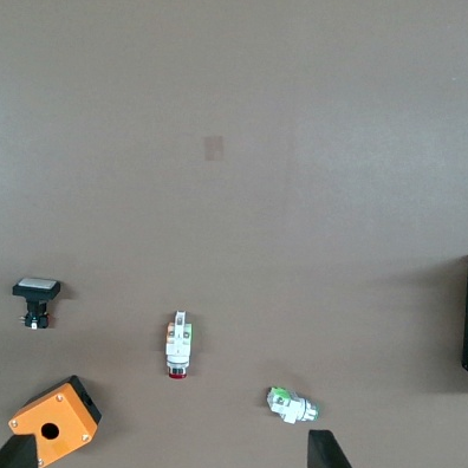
* **finger-to-red button seen at 180,346 gap (inches):** 15.7
